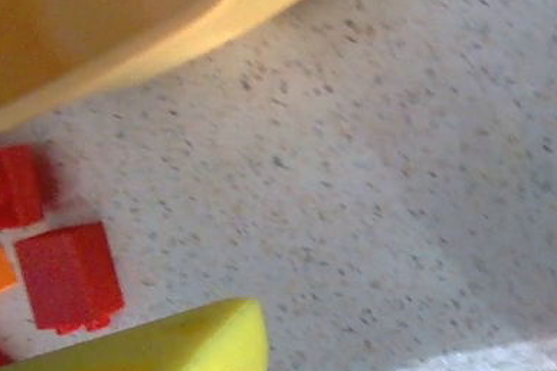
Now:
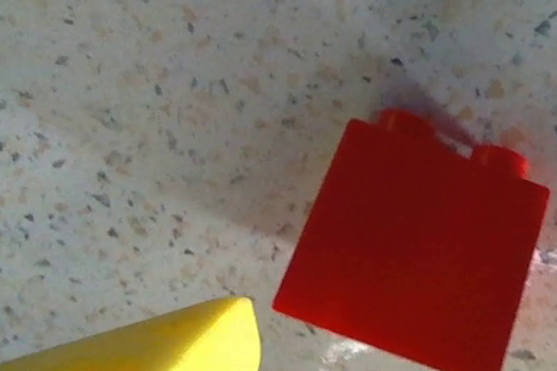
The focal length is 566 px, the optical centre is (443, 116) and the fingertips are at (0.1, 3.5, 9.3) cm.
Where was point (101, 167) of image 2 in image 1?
[463, 287]
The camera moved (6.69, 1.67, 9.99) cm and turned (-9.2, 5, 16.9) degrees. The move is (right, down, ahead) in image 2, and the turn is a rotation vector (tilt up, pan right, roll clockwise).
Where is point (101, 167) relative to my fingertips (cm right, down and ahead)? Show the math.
In image 1: (463, 287)
Lens distortion: small
Corrected for the turn = (463, 287) rotated by (9.2, -5, -16.9) degrees = (448, 187)
Disparity in x = 448 − 101 = 347 px
Pixels from centre = 448 − 443 = 5 px
Depth = (focal length × move right − pixels from centre × move ahead) ÷ disparity = (566 × 6.69 − 5 × 9.99) ÷ 347 = (3786.54 − 49.95) ÷ 347 = 3736.59 ÷ 347 = 10.8 cm
Right of the camera = (x − centre x) × depth ÷ focal length = (101 − 443) × 10.8 ÷ 566 = -6.5 cm
Down from the camera = (y − centre y) × depth ÷ focal length = (167 − 116) × 10.8 ÷ 566 = 1.0 cm
Offset = (right, down, depth) − fingertips = (-6.5, 1.0, 10.8) − (0.1, 3.5, 9.3) = (-6.6, -2.5, 1.5) cm
Between the fingers? no
